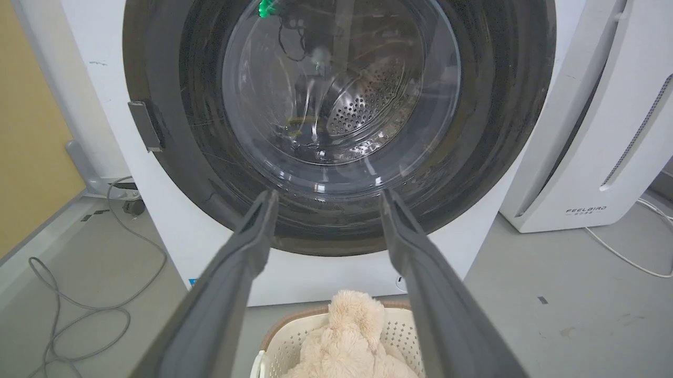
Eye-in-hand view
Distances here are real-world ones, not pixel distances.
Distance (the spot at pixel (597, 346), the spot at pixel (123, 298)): 43.9 inches.
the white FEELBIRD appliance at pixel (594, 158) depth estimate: 24.3 inches.
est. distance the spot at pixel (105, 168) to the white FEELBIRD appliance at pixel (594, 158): 60.4 inches.
